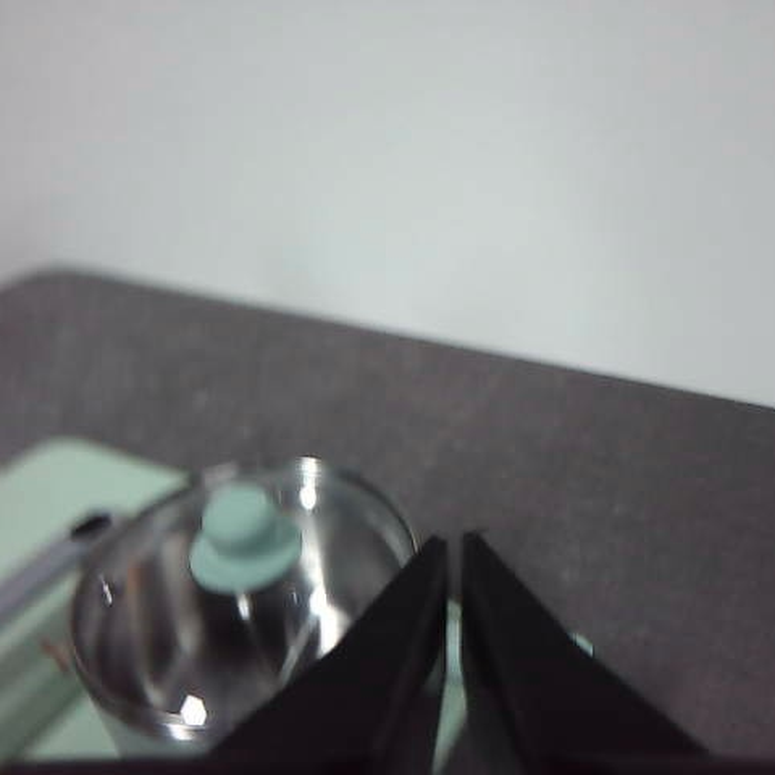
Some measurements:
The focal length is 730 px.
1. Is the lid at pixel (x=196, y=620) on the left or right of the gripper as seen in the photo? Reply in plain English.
It's left for the lid at pixel (x=196, y=620).
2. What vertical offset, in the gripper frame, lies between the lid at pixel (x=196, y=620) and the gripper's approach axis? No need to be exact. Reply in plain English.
You need 18 centimetres down.
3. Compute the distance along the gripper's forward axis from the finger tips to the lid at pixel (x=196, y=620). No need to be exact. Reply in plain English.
Roughly 20 centimetres ahead of the tips.
